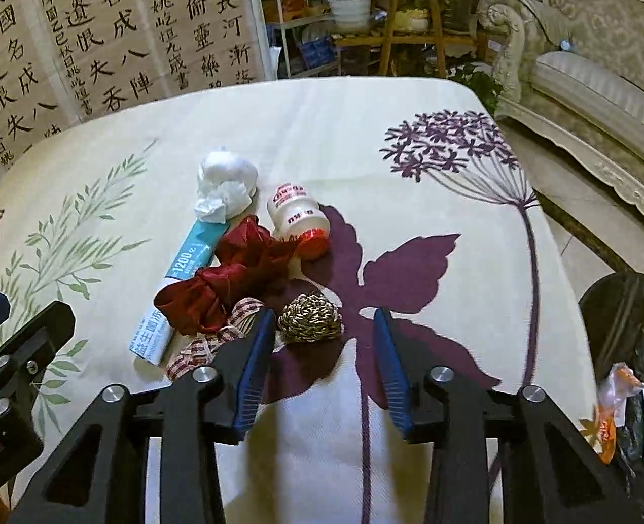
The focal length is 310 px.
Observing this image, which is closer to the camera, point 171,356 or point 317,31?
point 171,356

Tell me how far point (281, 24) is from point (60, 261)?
1.162 metres

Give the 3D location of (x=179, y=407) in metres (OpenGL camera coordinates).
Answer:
(-0.034, -0.036, -0.064)

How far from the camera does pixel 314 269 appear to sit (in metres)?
0.157

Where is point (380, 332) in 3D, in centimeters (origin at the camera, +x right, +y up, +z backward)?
(2.1, -2.6, -11.0)

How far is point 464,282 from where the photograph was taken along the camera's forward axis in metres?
0.140

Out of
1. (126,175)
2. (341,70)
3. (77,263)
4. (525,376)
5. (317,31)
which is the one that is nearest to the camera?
(525,376)

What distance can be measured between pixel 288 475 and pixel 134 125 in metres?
0.387

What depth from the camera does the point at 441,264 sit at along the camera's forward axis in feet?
0.485

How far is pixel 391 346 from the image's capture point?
9.5cm

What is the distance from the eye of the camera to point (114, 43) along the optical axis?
543mm

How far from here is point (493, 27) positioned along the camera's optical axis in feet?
3.125

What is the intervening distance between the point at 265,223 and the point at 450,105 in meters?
0.203

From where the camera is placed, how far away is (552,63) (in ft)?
2.712

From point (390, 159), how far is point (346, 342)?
5.12 inches

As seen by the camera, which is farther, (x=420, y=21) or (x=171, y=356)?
(x=420, y=21)

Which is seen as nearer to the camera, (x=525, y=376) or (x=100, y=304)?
(x=525, y=376)

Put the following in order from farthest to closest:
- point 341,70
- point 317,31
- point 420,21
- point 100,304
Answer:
point 341,70
point 317,31
point 420,21
point 100,304

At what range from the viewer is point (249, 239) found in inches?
5.45

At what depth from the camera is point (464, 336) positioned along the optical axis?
0.408 ft

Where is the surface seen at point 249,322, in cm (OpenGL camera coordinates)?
(-3.0, -2.5, -12.5)

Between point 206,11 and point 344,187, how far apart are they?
867 millimetres

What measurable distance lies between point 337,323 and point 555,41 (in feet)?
5.619
